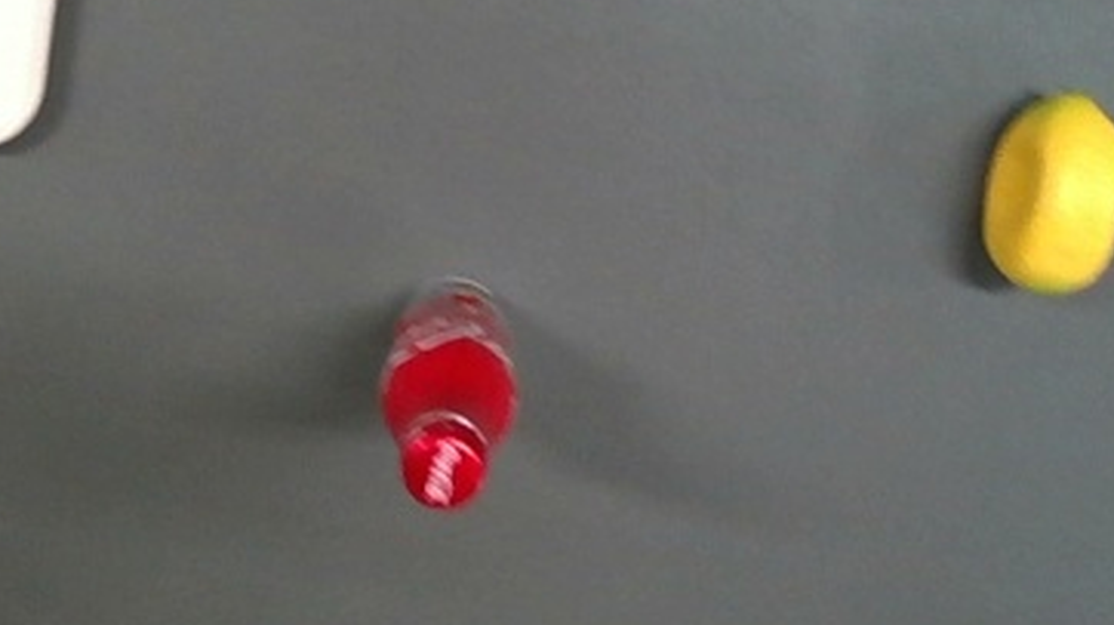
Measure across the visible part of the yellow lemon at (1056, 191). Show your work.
True span ≈ 8.5 cm
Edges: (1037, 291), (1076, 95)
Span in pixels = √((1076 − 1037)² + (291 − 95)²) = 200 px
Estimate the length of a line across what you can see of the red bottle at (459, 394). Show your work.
True span ≈ 5.1 cm
Edges: (383, 394), (515, 394)
Span in pixels = 515 − 383 = 132 px
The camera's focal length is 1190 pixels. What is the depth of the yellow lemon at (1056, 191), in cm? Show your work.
Distance from the camera = focal length × true span / span in pixels = 1190 × 8.5 / 200 = 50.6 cm
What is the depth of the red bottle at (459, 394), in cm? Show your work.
Distance from the camera = focal length × true span / span in pixels = 1190 × 5.1 / 132 = 46.0 cm
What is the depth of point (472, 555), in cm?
59.5
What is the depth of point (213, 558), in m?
0.603
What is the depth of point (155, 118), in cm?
55.6
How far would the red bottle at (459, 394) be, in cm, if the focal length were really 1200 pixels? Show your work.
Distance from the camera = focal length × true span / span in pixels = 1200 × 5.1 / 132 = 46.4 cm
